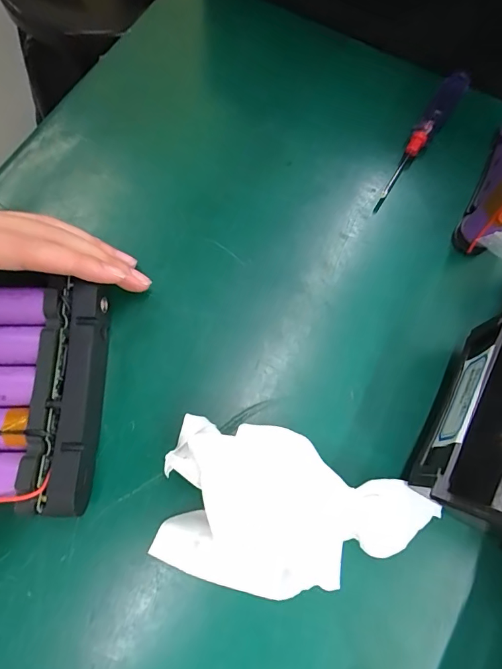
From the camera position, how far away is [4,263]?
0.202 m

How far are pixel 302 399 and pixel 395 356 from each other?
0.067 meters

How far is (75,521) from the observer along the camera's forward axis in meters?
0.210

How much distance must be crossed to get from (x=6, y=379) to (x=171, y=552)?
12.1 centimetres

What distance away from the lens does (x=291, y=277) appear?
26.1cm

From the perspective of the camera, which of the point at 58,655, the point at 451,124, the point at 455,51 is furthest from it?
the point at 455,51

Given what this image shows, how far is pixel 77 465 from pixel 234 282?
0.134 meters

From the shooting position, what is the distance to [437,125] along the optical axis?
285 millimetres

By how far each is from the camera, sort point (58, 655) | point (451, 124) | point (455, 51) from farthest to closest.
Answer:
1. point (455, 51)
2. point (451, 124)
3. point (58, 655)

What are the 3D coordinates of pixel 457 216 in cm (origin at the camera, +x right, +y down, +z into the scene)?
(13.8, -7.9, 27.7)

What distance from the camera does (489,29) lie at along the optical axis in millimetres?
319

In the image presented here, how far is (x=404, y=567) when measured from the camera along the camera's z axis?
0.690 feet

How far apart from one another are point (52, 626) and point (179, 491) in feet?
0.270

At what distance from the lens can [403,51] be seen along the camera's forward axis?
349 millimetres

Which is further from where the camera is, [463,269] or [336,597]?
[463,269]

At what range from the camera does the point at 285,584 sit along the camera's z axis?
0.203 metres

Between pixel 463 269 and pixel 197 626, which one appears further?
pixel 463 269

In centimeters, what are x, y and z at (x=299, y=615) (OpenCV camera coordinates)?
(2.4, 13.6, 20.2)

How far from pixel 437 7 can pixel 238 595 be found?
1.195 feet

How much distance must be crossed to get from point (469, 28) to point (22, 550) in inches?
17.48

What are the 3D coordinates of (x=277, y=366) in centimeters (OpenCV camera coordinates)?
(1.5, 1.9, 24.2)

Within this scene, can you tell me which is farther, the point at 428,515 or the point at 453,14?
the point at 453,14

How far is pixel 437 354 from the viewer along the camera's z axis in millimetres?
252
